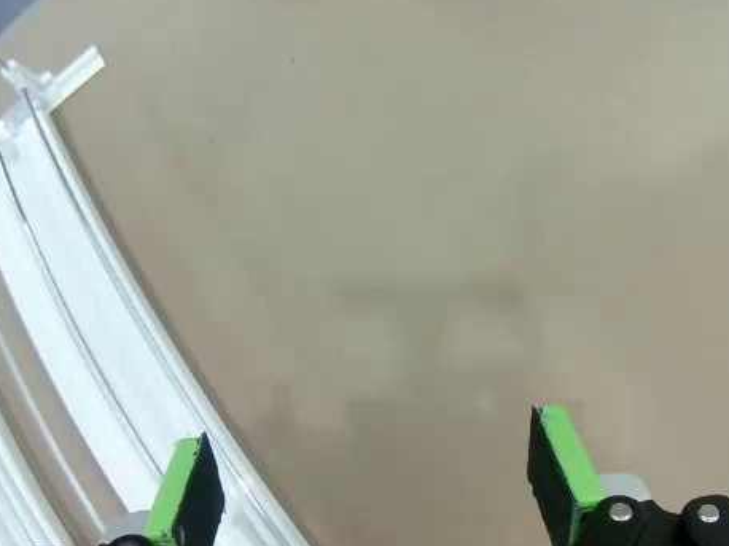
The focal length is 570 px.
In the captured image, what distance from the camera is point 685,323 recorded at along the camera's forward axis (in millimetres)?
228

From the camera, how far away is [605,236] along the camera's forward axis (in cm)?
23.7

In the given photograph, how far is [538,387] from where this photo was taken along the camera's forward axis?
9.18 inches

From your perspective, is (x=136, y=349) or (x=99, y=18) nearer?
(x=136, y=349)

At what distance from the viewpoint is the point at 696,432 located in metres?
0.221

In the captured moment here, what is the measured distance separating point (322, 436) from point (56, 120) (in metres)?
0.219

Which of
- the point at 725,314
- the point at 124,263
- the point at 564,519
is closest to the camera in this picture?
the point at 564,519

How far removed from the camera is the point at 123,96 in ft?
0.897

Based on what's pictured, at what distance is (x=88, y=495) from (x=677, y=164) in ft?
1.062

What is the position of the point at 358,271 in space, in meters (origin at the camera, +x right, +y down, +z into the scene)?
(-0.002, -0.001, 0.248)

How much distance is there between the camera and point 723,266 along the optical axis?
0.228m

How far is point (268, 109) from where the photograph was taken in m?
0.262

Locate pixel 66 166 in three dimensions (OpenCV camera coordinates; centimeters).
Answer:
(-15.4, -5.5, 26.7)

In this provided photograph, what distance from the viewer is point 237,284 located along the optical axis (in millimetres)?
254

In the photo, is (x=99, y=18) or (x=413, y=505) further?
(x=99, y=18)

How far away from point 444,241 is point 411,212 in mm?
19

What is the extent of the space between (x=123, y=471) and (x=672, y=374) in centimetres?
25.5

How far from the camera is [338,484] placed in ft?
0.781

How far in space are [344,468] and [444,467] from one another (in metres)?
0.043

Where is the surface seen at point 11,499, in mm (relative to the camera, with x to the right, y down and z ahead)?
(-189, 121, 252)

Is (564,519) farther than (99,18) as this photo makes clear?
No

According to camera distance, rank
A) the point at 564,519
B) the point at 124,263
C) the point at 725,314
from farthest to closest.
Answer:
the point at 124,263 > the point at 725,314 > the point at 564,519

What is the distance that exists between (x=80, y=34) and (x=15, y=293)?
0.151 metres
